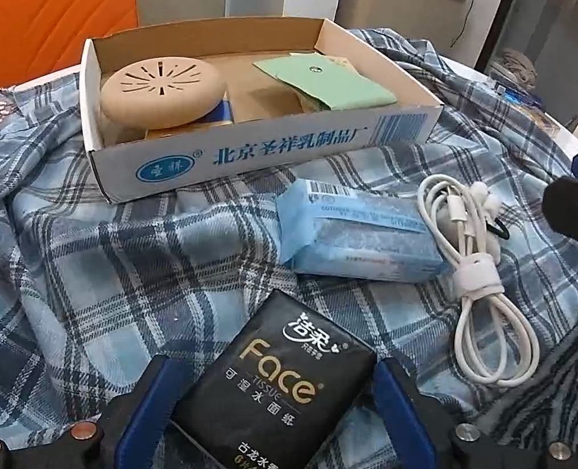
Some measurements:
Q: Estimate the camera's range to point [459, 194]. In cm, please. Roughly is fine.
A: Looking through the camera, point [459, 194] is about 17cm away.
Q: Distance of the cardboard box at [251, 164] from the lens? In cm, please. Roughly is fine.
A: The distance between the camera and the cardboard box at [251, 164] comes out to 20cm.
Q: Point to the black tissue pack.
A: [274, 397]
